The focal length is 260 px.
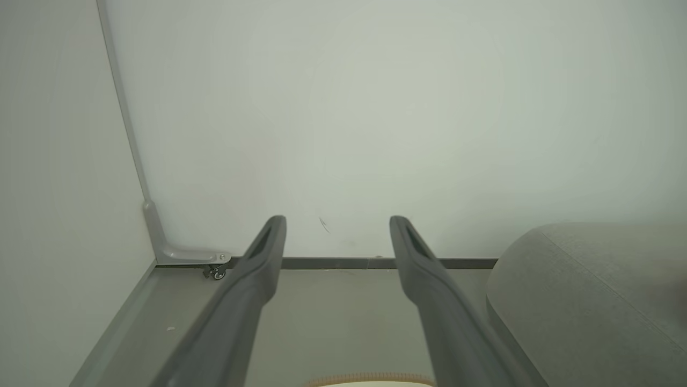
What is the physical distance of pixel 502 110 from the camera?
72.4 centimetres

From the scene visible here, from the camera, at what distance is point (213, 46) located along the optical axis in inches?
24.05

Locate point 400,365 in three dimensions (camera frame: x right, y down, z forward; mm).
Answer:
(142, 407, 649)

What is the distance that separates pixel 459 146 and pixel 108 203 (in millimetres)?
927

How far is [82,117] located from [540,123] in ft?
3.77

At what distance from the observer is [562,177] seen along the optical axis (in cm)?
84.3

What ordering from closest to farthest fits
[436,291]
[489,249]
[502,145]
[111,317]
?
[436,291] → [111,317] → [502,145] → [489,249]

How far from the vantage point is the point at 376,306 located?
810 millimetres

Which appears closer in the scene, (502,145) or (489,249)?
(502,145)

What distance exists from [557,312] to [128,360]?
0.95m

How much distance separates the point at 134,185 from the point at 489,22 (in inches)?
39.79

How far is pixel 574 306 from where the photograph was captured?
1.556ft

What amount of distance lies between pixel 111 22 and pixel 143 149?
0.30 m

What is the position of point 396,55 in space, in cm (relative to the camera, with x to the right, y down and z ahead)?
(13.3, -37.5, 64.6)

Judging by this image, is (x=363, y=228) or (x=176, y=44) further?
(x=363, y=228)

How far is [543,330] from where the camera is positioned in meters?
0.53

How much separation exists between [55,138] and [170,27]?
347mm

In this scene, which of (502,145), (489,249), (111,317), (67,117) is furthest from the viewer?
(489,249)

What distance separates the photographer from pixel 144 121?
0.67 meters

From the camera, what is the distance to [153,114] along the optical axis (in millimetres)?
664

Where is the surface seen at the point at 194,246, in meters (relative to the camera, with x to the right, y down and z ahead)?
(-0.491, 0.138, 0.845)

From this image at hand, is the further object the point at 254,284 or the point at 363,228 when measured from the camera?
the point at 363,228

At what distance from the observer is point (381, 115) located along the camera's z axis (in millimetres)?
711
